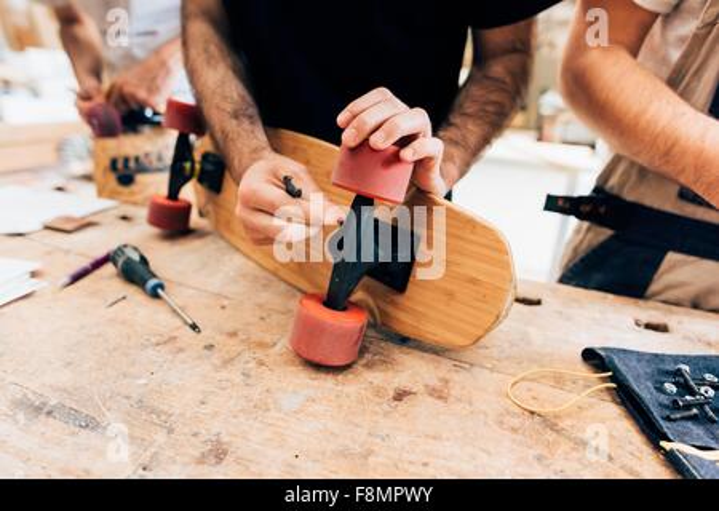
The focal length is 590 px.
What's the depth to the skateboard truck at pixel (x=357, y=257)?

55.5 centimeters

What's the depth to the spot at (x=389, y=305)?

63.7 centimeters

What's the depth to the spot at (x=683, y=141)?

64.9 centimeters

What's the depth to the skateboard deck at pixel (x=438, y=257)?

59.0 centimeters

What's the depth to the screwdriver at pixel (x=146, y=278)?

67.4 centimeters

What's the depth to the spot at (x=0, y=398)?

49.0 centimeters

